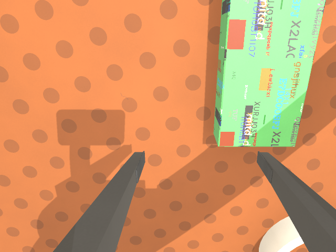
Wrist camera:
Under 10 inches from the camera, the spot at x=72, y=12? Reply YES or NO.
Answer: YES
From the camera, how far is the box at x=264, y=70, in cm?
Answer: 13.7 centimeters
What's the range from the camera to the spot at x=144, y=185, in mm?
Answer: 204 millimeters
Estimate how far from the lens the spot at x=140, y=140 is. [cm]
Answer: 18.8 centimeters
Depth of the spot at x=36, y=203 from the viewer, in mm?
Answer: 216 millimeters
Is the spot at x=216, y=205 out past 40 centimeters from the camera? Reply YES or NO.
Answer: NO
